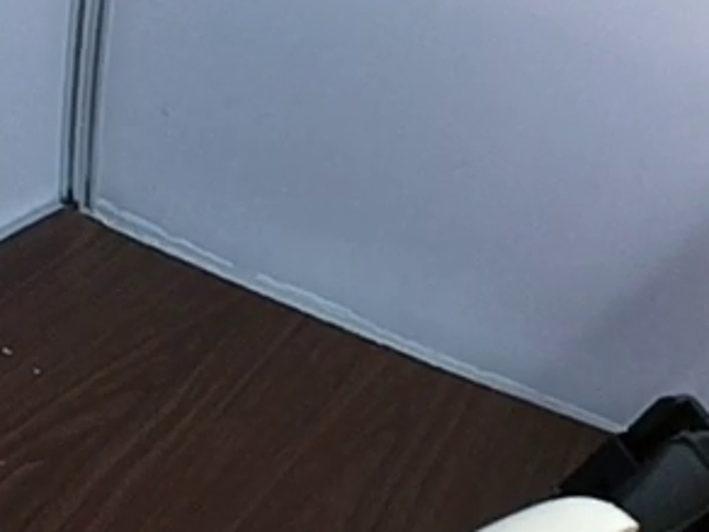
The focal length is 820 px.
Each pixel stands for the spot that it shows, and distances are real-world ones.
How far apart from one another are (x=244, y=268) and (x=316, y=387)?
8.72 inches

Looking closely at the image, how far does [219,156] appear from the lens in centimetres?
81.4

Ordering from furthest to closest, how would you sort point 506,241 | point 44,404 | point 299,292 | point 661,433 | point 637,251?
point 299,292 → point 506,241 → point 637,251 → point 44,404 → point 661,433

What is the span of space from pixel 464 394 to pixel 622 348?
0.506 feet

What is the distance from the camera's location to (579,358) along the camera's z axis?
73.5 centimetres

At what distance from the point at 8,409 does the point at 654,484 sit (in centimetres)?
51.8

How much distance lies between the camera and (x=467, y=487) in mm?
596

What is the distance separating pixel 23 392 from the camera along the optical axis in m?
0.59

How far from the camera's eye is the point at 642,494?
181 mm

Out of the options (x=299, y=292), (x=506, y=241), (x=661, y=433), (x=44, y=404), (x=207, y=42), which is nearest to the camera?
(x=661, y=433)

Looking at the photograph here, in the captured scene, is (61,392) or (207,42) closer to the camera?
(61,392)

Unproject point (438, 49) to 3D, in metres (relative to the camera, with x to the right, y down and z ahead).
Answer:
(0.070, -0.184, 0.677)

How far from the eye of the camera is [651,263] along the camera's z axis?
672mm

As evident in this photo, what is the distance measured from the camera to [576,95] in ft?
2.11

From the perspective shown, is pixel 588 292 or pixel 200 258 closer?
pixel 588 292

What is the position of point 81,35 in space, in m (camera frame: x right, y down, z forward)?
(-0.290, -0.236, 0.802)

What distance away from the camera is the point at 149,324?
704 millimetres

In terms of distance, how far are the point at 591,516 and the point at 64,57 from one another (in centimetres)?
79.5

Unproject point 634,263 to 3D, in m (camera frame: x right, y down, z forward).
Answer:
(0.242, -0.001, 0.678)

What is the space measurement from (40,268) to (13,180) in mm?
118

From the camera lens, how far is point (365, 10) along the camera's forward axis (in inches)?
27.21

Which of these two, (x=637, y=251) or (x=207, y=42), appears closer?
(x=637, y=251)

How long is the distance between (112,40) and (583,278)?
1.754 feet
